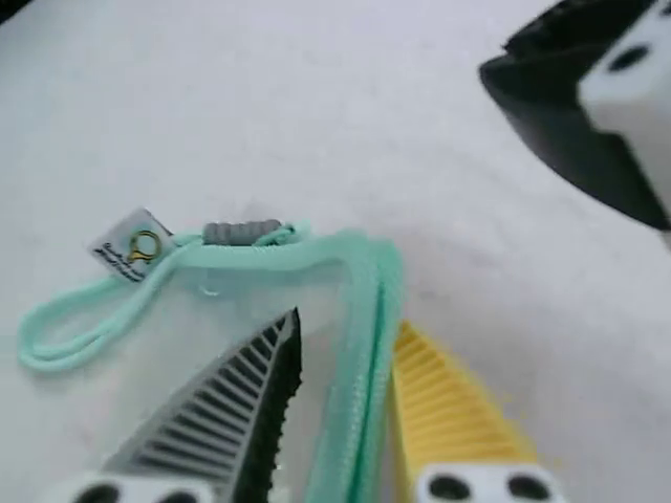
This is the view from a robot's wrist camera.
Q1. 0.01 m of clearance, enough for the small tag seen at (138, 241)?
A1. No

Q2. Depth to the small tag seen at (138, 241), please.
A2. Roughly 215 mm

